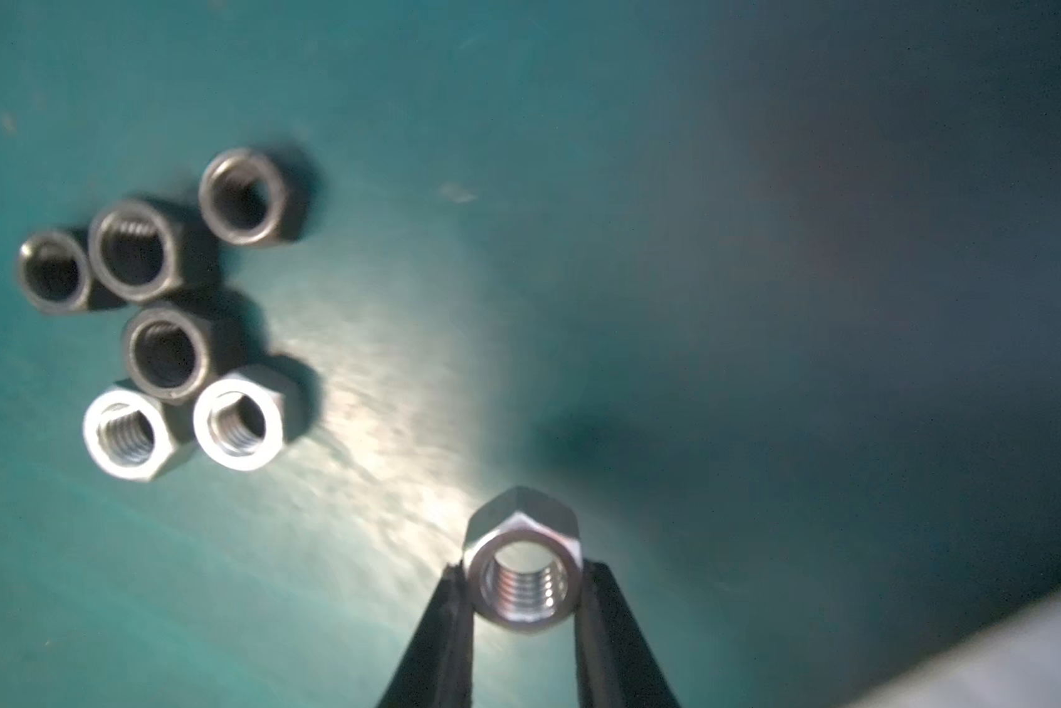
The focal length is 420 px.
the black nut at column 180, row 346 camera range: 12 cm
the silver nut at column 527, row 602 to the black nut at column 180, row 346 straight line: 11 cm
